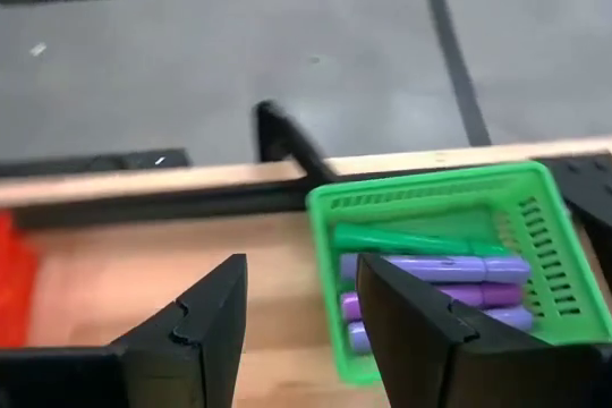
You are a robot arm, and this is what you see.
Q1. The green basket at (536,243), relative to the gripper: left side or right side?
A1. Right, as far as I can tell.

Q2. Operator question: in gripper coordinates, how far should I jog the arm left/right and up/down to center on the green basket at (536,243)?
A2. Move the gripper 0.167 metres right and 0.054 metres down.

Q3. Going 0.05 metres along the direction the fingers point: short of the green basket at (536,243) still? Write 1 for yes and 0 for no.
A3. 1

